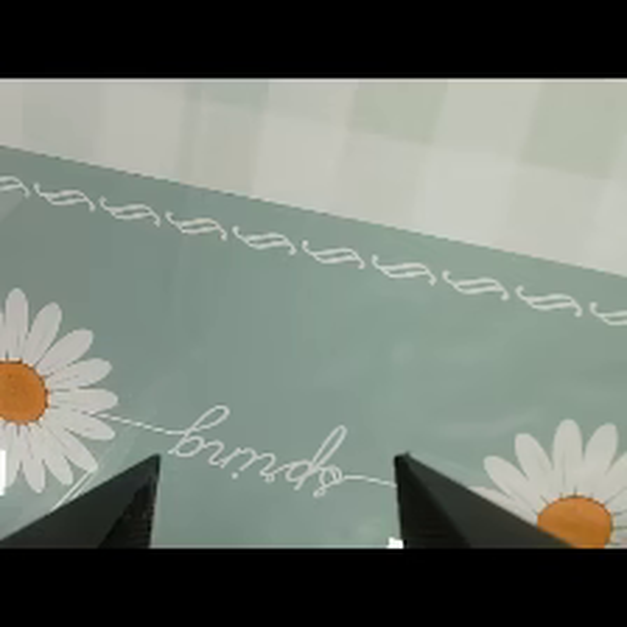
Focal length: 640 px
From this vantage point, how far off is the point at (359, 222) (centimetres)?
Close to 31.4 centimetres.
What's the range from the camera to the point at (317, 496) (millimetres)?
I'd say 363 millimetres.
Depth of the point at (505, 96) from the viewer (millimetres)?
Approximately 288 millimetres.
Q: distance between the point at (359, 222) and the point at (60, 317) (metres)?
It's about 0.168 metres.
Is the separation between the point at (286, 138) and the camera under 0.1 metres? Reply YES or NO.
NO
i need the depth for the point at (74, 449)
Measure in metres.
It's 0.373 metres away.
